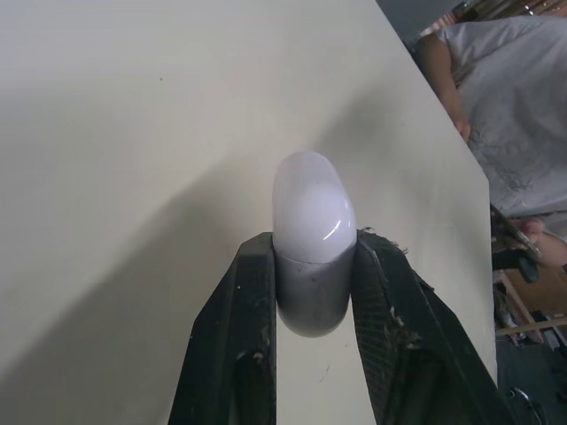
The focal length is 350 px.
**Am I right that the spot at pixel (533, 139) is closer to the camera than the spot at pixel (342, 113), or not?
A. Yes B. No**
B

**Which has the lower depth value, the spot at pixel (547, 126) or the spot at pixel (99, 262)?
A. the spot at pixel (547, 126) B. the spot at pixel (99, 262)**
B

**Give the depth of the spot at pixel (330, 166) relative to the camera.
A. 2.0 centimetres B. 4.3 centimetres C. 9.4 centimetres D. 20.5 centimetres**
C

